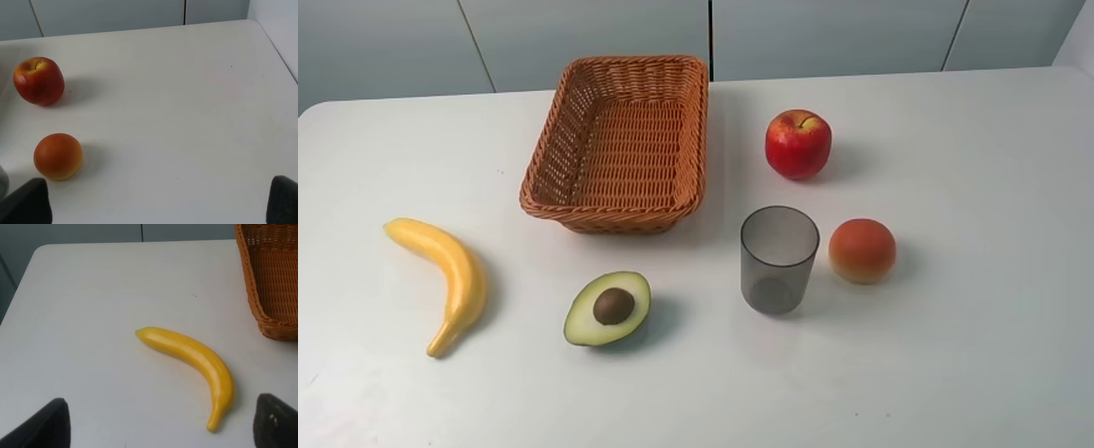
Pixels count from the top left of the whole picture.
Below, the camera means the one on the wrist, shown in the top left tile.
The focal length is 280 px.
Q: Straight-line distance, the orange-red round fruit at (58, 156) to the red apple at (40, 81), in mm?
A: Approx. 153 millimetres
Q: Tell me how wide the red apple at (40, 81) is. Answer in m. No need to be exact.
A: Approx. 0.08 metres
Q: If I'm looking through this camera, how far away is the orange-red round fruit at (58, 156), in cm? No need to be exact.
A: Approx. 39 centimetres
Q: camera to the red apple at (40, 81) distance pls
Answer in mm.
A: Approx. 477 millimetres
